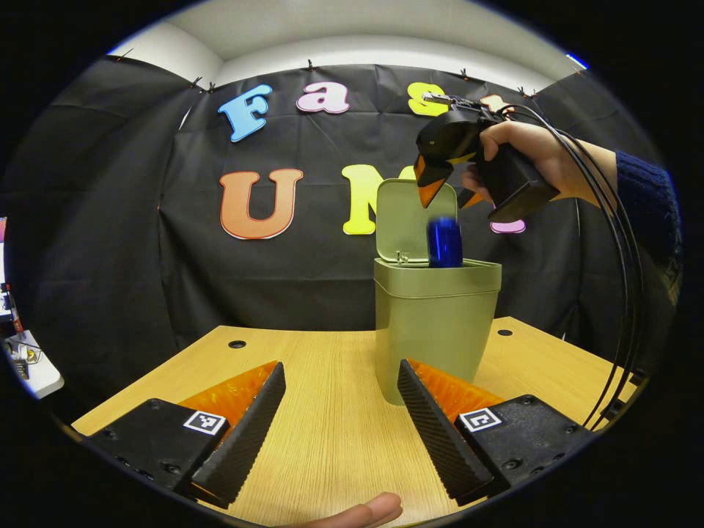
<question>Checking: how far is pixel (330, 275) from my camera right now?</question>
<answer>30 in.</answer>
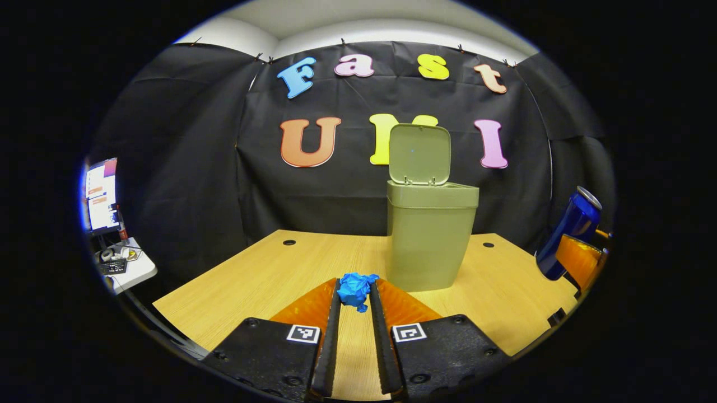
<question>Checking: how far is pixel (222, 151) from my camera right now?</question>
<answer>26 in.</answer>
